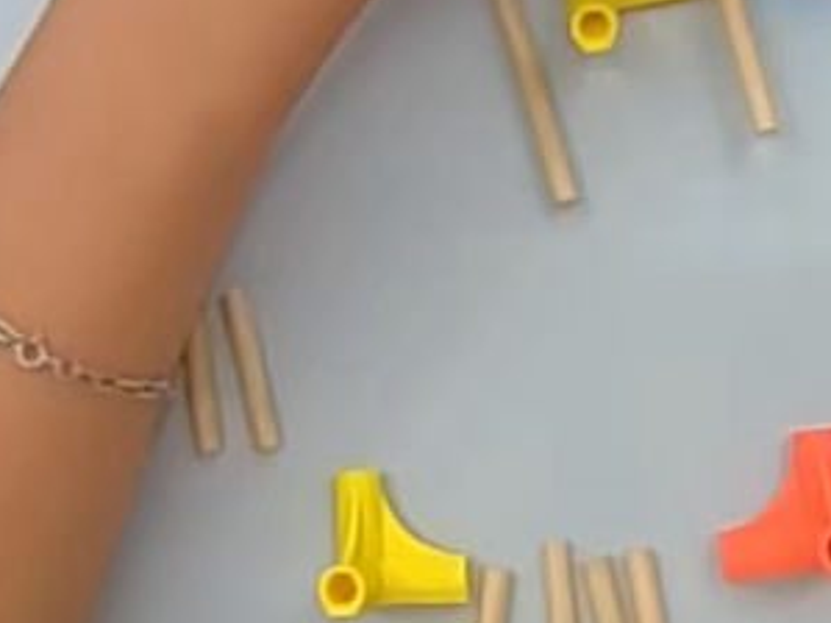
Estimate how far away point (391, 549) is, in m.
0.30
